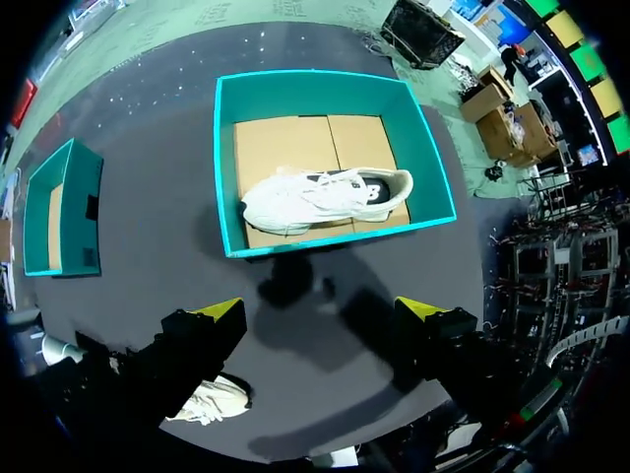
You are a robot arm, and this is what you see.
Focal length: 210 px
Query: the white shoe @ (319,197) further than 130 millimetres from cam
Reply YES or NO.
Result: YES.
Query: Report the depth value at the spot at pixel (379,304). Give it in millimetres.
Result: Approx. 407 millimetres.
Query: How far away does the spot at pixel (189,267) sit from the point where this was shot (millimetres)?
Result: Approx. 341 millimetres.
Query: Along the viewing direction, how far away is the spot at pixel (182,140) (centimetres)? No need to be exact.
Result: Approx. 36 centimetres.
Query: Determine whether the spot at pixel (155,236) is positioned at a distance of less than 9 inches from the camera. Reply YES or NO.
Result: NO.
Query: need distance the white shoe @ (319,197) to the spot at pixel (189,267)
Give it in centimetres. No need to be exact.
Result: Approx. 28 centimetres.
